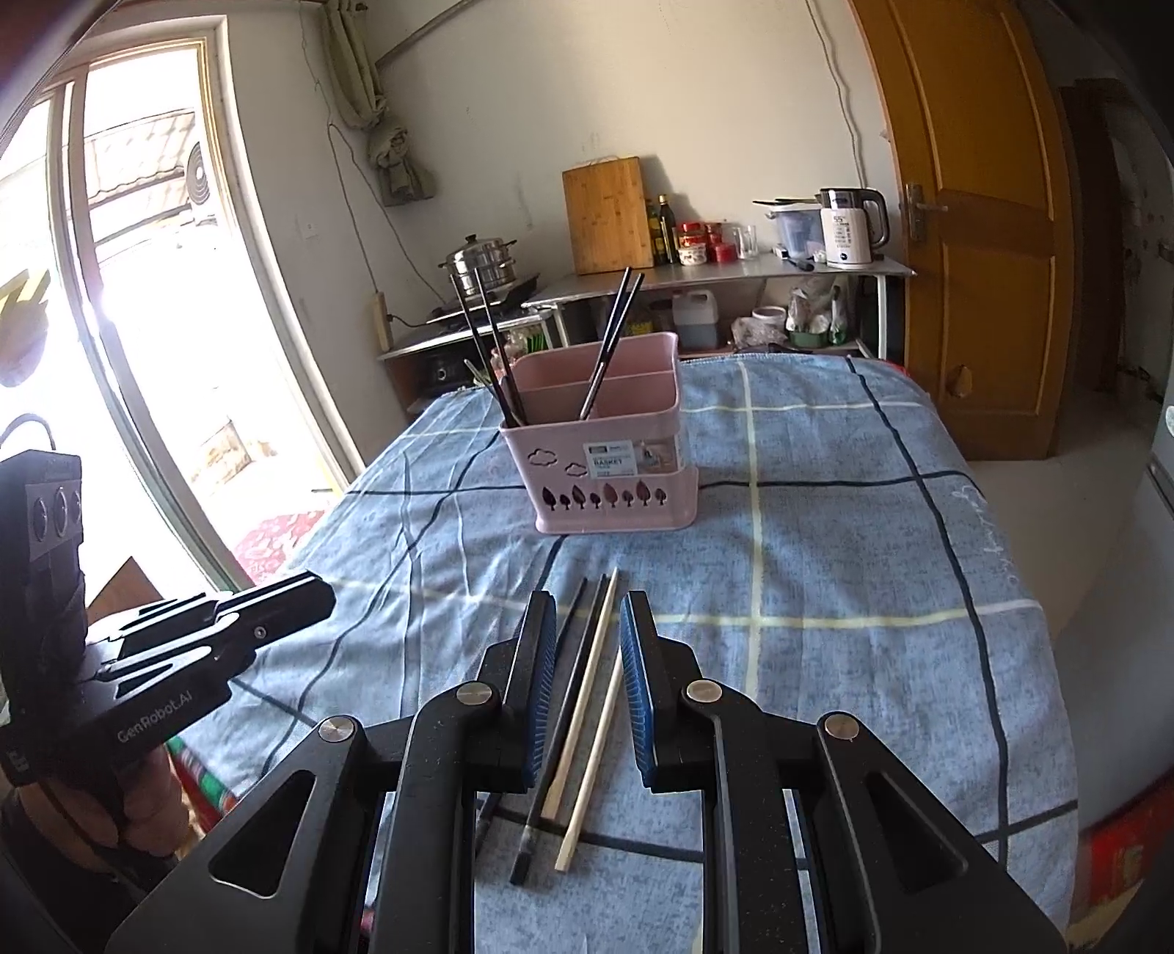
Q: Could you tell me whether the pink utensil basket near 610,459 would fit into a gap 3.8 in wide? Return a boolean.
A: false
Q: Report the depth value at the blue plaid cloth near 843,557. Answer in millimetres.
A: 293 mm, roughly.
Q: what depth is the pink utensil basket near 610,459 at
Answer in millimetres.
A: 355 mm from the camera.
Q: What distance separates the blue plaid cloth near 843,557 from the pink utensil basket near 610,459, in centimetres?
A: Around 19.7 cm, point to point.
